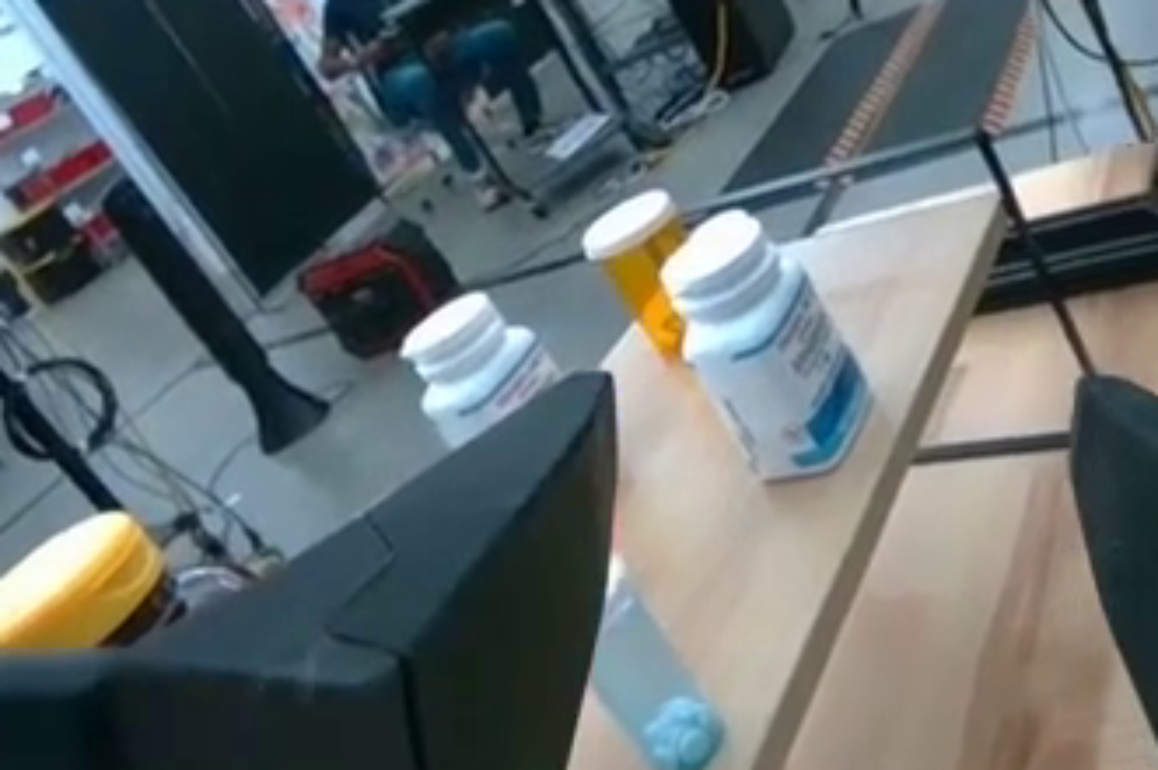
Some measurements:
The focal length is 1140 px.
* **real length of the white bottle @ x=771, y=355:** 9cm
* **estimated depth of the white cap @ x=645, y=211:** 51cm
* **the white bottle @ x=771, y=355 width across:** 5cm
* **measured distance the yellow cap @ x=78, y=586 to the white bottle @ x=771, y=355:** 20cm
* **more distant: the white bottle @ x=771, y=355 or the yellow cap @ x=78, y=586:** the white bottle
